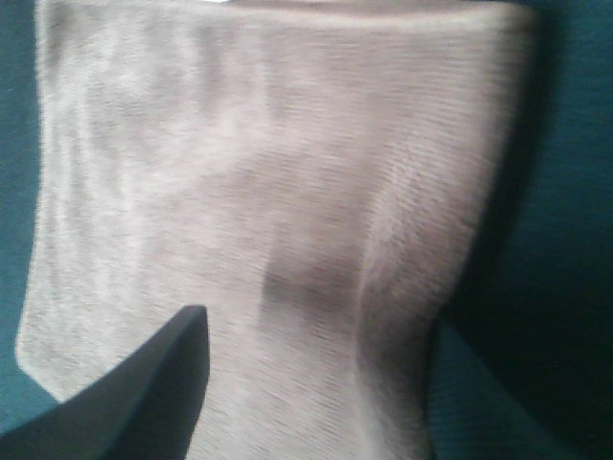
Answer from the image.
what depth is the towel near (268, 192) at
Measure in centimeters. About 13.1 centimetres
From the camera, how far is pixel (487, 218) (centimeters)? About 10.1 centimetres
Does pixel (337, 215) fall at a range of less than 28 centimetres from the camera? Reply YES or NO. YES
Which object has the greater depth, pixel (439, 407) or pixel (205, 443)? Pixel (205, 443)
For this image, determine the depth of pixel (214, 182). Measure in centimeters. About 14.1 centimetres
